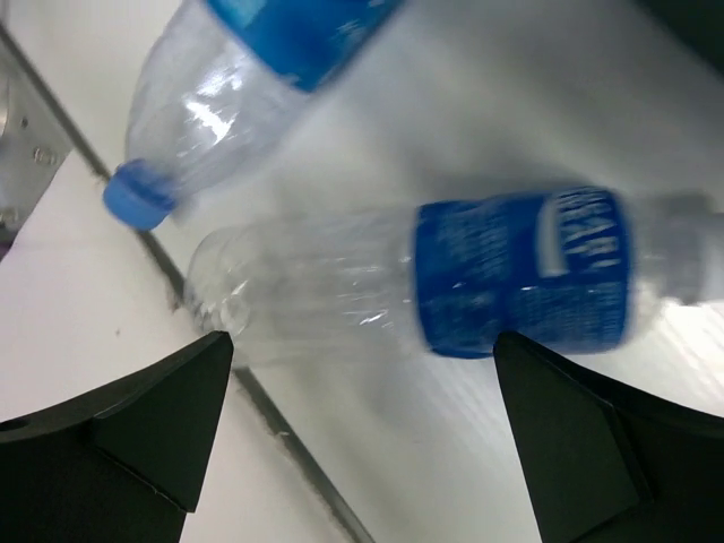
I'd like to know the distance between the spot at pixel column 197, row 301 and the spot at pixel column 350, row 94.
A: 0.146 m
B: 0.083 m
A: 0.146 m
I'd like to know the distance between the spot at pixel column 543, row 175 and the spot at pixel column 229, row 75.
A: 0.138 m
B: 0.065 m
A: 0.138 m
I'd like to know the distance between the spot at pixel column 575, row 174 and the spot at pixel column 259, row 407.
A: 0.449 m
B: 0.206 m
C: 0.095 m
B: 0.206 m
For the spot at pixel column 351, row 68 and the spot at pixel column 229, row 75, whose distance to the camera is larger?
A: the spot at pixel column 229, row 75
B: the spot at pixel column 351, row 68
B: the spot at pixel column 351, row 68
